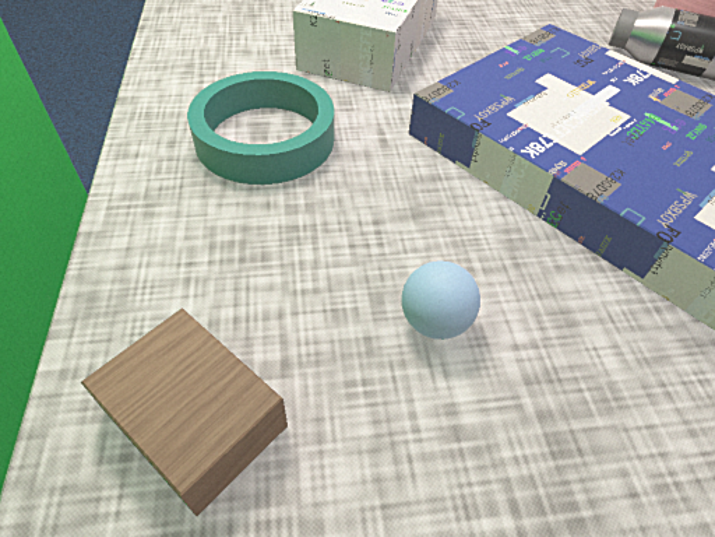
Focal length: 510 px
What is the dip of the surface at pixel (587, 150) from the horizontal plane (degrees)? 0°
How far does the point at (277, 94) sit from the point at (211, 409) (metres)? 0.25 m
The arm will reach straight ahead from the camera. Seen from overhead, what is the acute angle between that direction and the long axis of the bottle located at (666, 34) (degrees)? 68°
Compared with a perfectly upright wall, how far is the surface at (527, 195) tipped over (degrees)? 0°
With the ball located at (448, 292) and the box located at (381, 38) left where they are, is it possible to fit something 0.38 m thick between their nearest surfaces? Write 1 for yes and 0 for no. 0
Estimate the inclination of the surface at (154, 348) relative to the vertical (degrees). 90°
